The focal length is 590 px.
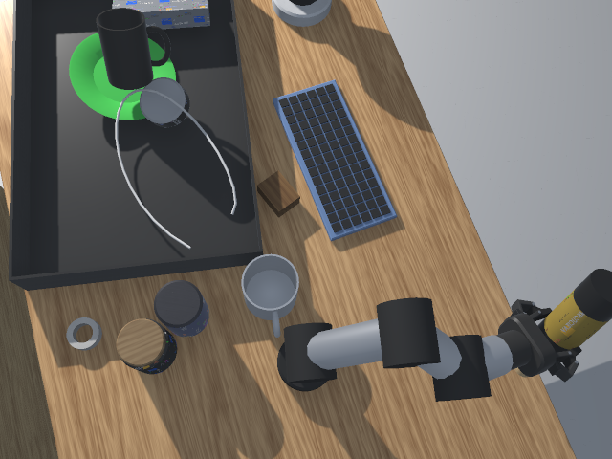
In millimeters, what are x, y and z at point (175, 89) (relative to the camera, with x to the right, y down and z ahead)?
(-233, -250, 1065)

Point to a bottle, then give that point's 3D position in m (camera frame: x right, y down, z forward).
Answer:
[585,311], at (0.376, 0.110, 0.792)

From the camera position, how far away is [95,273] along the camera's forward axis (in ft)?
3.165

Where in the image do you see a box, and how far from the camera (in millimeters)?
(170, 11), 1122 millimeters

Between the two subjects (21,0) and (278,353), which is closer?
(278,353)

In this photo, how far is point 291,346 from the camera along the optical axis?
847mm

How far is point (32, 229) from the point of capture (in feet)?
3.418

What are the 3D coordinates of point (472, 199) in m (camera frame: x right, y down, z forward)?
(0.594, -0.107, 2.102)

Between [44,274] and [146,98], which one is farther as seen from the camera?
[146,98]

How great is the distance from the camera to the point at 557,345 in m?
0.848

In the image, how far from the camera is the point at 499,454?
3.177 feet

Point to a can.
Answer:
(182, 308)

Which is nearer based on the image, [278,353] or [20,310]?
[278,353]

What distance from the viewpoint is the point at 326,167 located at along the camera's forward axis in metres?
1.093

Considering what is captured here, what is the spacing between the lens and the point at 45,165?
1.079 m

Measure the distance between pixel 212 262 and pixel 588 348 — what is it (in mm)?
1495

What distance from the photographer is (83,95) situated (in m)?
1.075

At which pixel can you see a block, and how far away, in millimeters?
(278, 193), 1056 millimeters

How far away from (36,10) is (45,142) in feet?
0.947

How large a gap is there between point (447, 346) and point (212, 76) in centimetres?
70.6

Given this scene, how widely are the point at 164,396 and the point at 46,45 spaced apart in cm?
70.8
